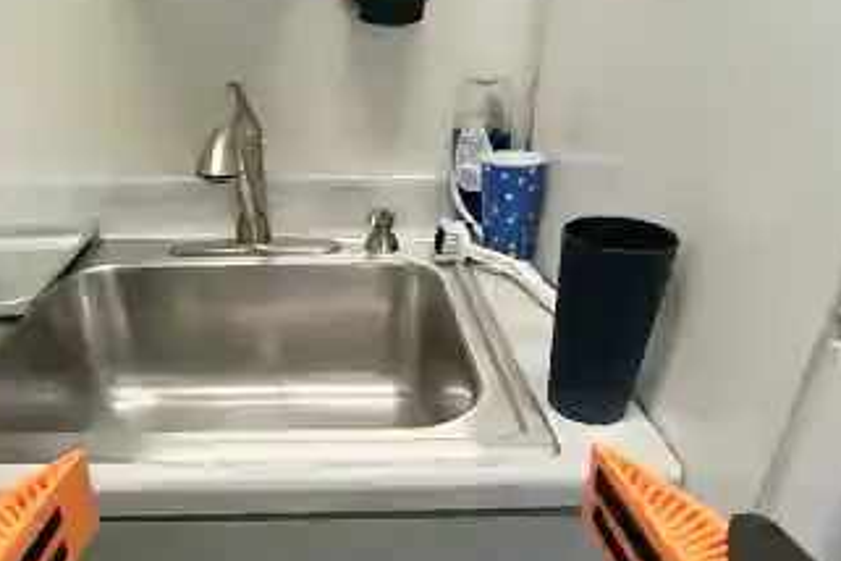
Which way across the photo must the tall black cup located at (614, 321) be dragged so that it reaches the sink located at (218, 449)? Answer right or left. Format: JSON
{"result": "left"}
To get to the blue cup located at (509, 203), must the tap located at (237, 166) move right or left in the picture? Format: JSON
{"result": "right"}
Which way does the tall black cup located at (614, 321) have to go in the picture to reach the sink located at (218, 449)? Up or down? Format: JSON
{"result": "down"}
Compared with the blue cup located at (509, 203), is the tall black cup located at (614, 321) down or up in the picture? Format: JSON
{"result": "down"}
